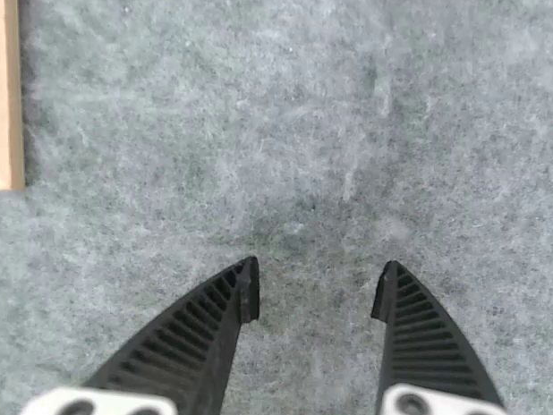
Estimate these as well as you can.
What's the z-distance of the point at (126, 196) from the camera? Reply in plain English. Its depth is about 13.2 cm.
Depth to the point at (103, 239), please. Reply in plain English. Maybe 13.1 cm.
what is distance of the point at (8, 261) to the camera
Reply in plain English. Around 12.6 cm.
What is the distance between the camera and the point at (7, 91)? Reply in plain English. Around 11.7 cm.
